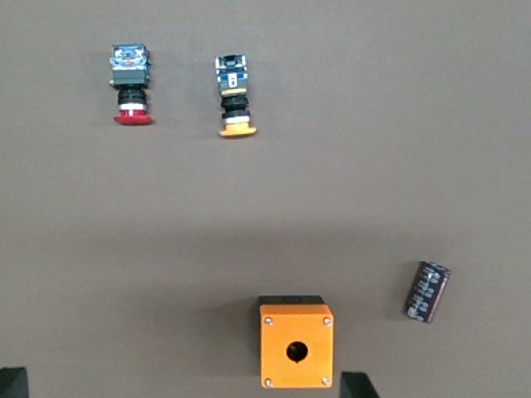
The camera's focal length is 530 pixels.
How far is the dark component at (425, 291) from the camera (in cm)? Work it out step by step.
Physical span ≈ 6.3 cm
Endpoints: (415, 319), (436, 264)
Apparent span = √((436 − 415)² + (319 − 264)²) = 59 px
Depth = focal length × physical span / apparent span = 530 × 6.3 / 59 = 56.6 cm
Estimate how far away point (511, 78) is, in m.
0.560
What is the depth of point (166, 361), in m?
0.601
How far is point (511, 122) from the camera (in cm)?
56.6
